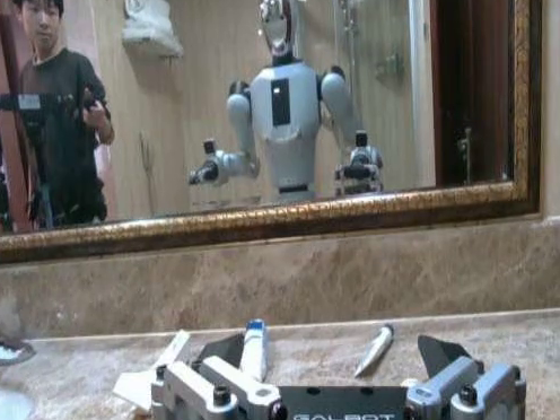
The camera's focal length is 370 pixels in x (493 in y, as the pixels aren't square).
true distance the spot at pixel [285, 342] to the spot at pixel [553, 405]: 15.7 in
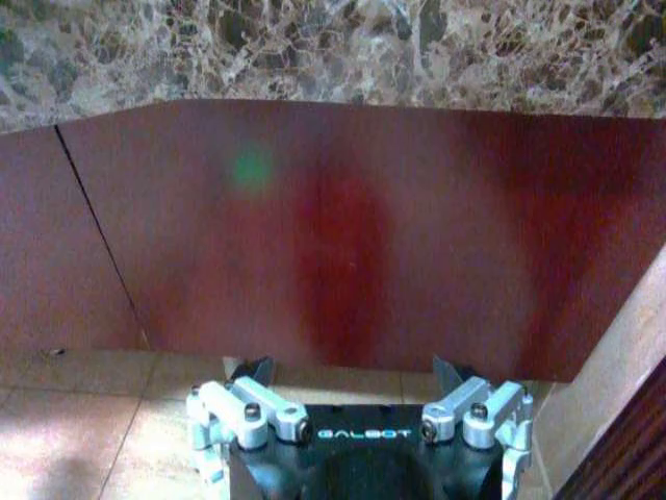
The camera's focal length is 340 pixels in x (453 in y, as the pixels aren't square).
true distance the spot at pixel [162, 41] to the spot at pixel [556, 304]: 21.9 in
